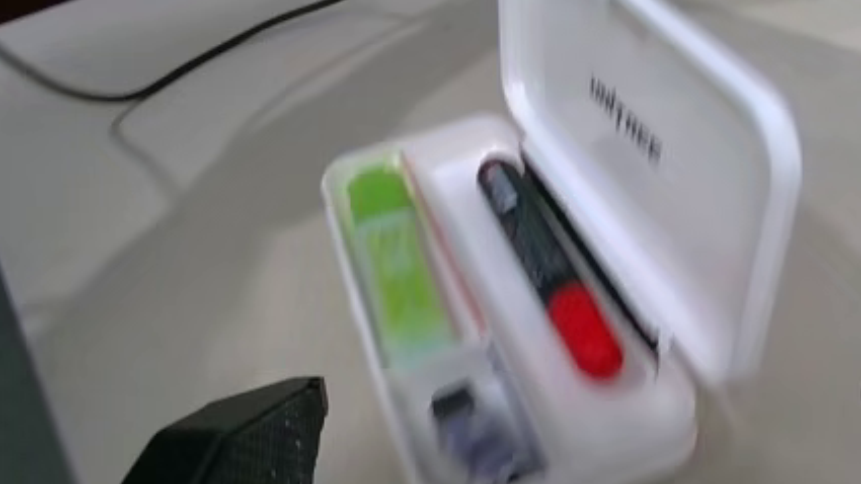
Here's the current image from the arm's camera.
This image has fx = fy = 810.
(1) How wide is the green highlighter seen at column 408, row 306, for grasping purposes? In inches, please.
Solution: The physical width of the green highlighter seen at column 408, row 306 comes out to 1.0in.
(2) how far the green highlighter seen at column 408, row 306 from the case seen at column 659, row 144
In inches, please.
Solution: Measured in 3D, the distance from the green highlighter seen at column 408, row 306 to the case seen at column 659, row 144 is 4.3in.
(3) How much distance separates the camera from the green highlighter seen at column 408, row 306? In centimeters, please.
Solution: From the viewpoint of this photo, the green highlighter seen at column 408, row 306 is 29.1cm away.
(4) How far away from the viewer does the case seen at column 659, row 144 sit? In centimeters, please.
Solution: The case seen at column 659, row 144 is at a depth of 23.9cm.
